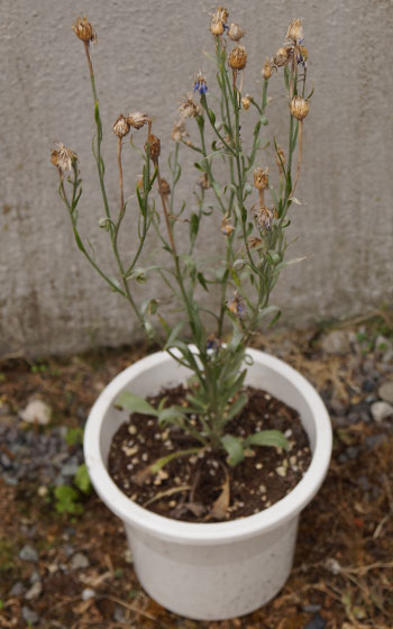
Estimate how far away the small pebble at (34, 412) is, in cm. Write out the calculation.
Edges: (19, 413), (51, 413)
Physical size ≈ 3.1 cm
Size in pixels = 51 - 19 = 32 px
Focal length ≈ 880 px
Distance = focal length × physical size / size in pixels = 880 × 3.1 / 32 = 85.2 cm
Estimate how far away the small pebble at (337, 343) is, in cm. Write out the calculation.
Edges: (321, 342), (349, 342)
Physical size ≈ 2.9 cm
Size in pixels = 349 - 321 = 28 px
Distance = focal length × physical size / size in pixels = 880 × 2.9 / 28 = 91.1 cm
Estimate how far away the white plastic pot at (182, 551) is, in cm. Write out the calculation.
Edges: (248, 348), (248, 612)
Physical size ≈ 20.6 cm
Size in pixels = 612 - 348 = 264 px
Distance = focal length × physical size / size in pixels = 880 × 20.6 / 264 = 68.7 cm
